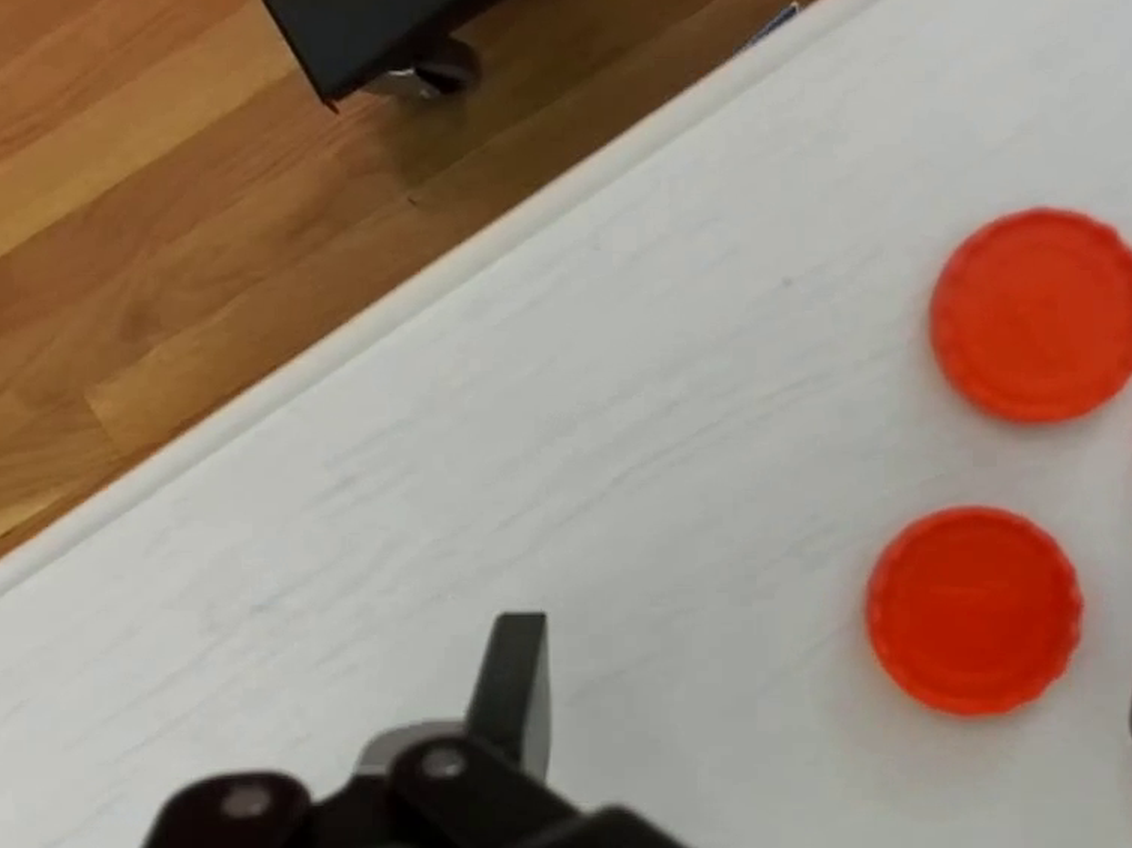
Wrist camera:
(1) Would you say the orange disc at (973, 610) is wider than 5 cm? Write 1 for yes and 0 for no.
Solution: 0
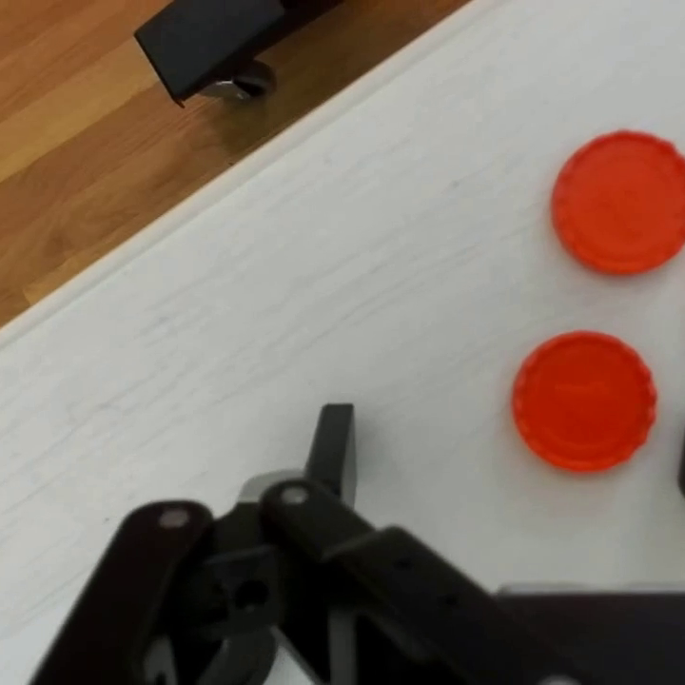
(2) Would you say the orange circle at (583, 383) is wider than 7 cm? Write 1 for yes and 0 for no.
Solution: 0
